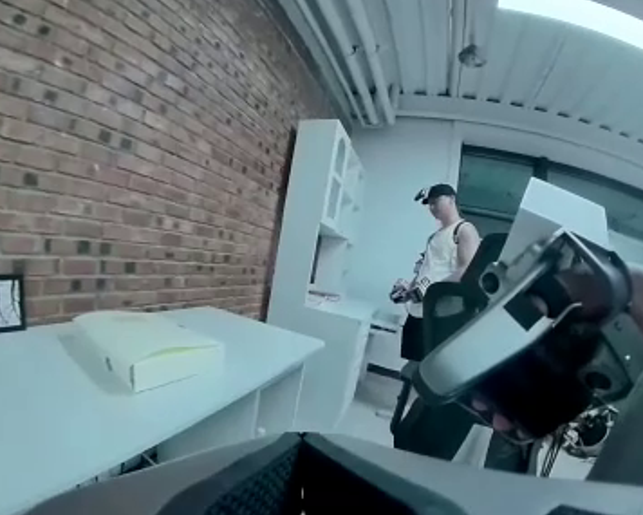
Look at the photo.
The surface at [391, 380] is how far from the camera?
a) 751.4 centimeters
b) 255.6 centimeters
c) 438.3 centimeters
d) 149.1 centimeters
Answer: b)
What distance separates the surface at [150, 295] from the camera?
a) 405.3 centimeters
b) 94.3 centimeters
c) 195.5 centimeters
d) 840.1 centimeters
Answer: b)
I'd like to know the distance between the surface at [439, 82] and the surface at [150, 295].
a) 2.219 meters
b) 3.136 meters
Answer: b)
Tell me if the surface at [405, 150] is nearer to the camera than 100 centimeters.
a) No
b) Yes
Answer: a)
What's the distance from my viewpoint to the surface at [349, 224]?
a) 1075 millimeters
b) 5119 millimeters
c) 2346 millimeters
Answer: c)
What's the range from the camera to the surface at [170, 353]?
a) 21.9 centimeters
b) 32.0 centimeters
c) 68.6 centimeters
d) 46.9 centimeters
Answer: d)
